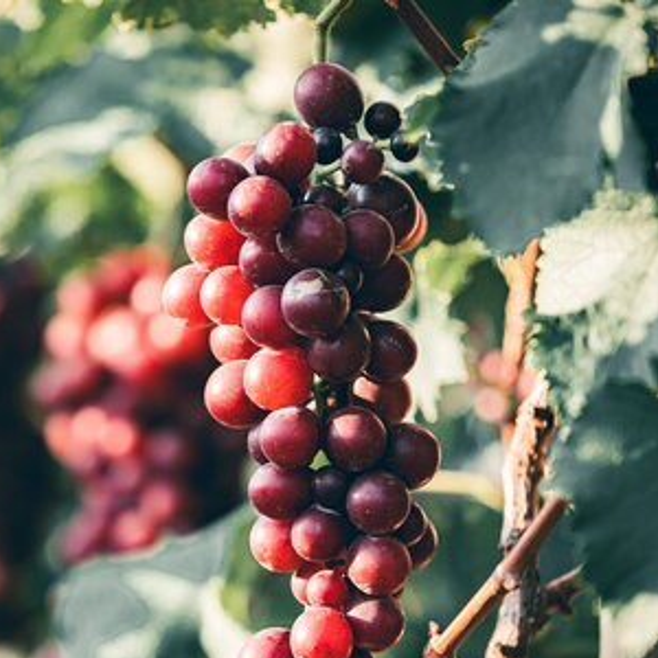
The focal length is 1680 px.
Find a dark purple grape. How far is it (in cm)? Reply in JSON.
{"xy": [312, 237], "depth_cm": 46.3}
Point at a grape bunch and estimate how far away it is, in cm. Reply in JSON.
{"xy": [316, 376], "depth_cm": 49.0}
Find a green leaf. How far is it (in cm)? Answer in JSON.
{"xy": [656, 277], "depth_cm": 45.0}
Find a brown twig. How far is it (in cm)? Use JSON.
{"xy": [479, 610], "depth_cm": 48.6}
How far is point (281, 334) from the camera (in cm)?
47.0
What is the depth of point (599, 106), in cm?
43.0
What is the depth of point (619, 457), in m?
0.449
